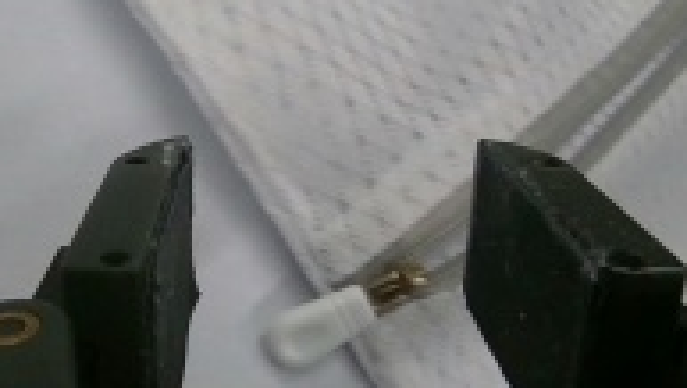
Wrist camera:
Prompt: Less than 0.07 m from the camera: is that where the point at (297, 347) is? (yes/no)
Response: no

Prompt: Is the point at (354, 158) or is the point at (610, 55) the farther one from the camera?
Response: the point at (610, 55)

Prompt: Looking at this photo, what's the depth of the point at (211, 158)? A rough figure will do.
Response: 0.15 m

Prompt: I need the actual distance from the point at (546, 16) to the point at (500, 186), not the on-screen one. A rough figure will do.
Response: 0.14 m

